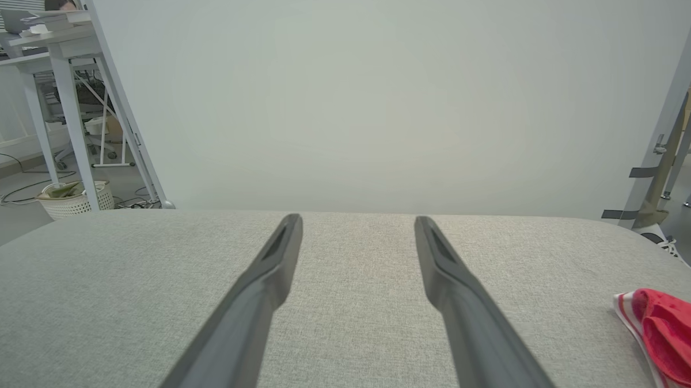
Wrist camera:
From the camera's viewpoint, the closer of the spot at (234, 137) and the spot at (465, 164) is the spot at (465, 164).
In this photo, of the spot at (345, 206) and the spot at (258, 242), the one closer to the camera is the spot at (258, 242).
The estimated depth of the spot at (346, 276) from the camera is 12.6 in.
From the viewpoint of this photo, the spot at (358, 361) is 9.0 in away.
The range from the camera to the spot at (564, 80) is 19.0 in.
